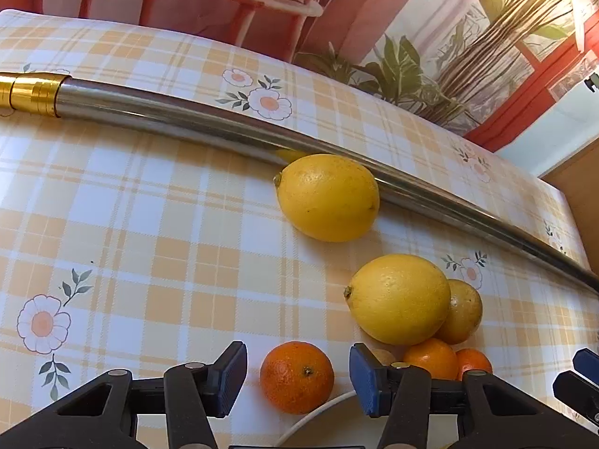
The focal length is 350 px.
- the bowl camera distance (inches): 6.2
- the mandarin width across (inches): 1.5
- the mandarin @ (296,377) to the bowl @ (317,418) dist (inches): 0.9
